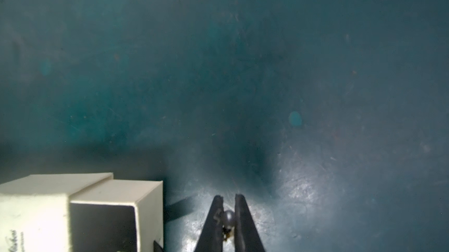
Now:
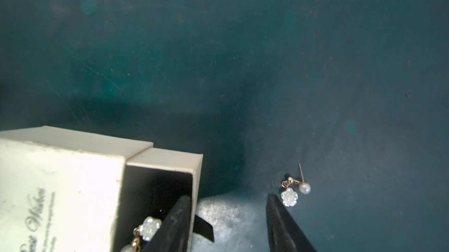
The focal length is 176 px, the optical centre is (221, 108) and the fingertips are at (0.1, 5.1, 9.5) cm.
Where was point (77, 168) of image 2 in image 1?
[35, 210]
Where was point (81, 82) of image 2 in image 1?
[51, 133]
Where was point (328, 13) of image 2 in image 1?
[249, 12]
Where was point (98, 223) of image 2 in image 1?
out of view
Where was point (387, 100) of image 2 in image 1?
[332, 83]
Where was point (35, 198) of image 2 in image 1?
[11, 239]
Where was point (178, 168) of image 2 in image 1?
[121, 202]
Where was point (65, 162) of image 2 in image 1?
[25, 206]
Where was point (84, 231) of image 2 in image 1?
out of view
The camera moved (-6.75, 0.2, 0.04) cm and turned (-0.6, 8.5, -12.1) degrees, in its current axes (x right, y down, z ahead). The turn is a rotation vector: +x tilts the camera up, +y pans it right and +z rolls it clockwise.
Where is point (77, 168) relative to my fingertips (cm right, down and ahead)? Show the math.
Match in image 1: (35, 210)
Lens distortion: small
Corrected for the turn = (35, 210) rotated by (0.6, -8.5, 12.1) degrees = (-52, 176)
Shift in x = -52 - 77 = -129 px
Pixels from centre = -52 - 221 = -273 px
Depth = (focal length · move right - pixels from centre · move ahead) / shift = (176 · (-6.75) - (-273) · 0.04) / (-129) = (-1188 - (-10.92)) / (-129) = -1177.08 / (-129) = 9.1 cm
Right of the camera ≈ -7.6 cm
Down from the camera ≈ 3.0 cm
Offset = (right, down, depth) - fingertips = (-7.6, 3.0, 9.1) - (0.1, 5.1, 9.5) = (-7.7, -2.1, -0.4) cm
Would closing now pinch that exact spot? no
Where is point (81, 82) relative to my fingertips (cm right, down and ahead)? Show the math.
Match in image 1: (51, 133)
Lens distortion: small
Corrected for the turn = (51, 133) rotated by (0.6, -8.5, 12.1) degrees = (-10, 90)
Shift in x = -10 - 81 = -91 px
Pixels from centre = -10 - 221 = -231 px
Depth = (focal length · move right - pixels from centre · move ahead) / shift = (176 · (-6.75) - (-231) · 0.04) / (-91) = (-1188 - (-9.24)) / (-91) = -1178.76 / (-91) = 13.0 cm
Right of the camera ≈ -10.5 cm
Down from the camera ≈ -1.8 cm
Offset = (right, down, depth) - fingertips = (-10.5, -1.8, 13.0) - (0.1, 5.1, 9.5) = (-10.6, -6.9, 3.5) cm
Would closing now pinch that exact spot? no
